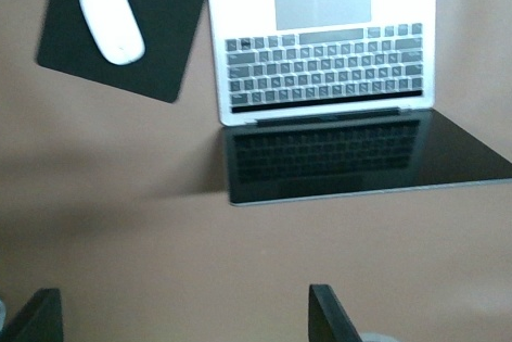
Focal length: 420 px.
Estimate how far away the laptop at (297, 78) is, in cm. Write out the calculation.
True span ≈ 30.3 cm
Endpoints: (217, 87), (433, 65)
Apparent span = sqrt((433 - 217)^2 + (87 - 65)^2) = 217 px
Depth = focal length * true span / apparent span = 420 * 30.3 / 217 = 58.6 cm
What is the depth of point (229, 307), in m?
0.66
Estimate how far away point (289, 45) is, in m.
0.57
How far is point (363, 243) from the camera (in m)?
0.64
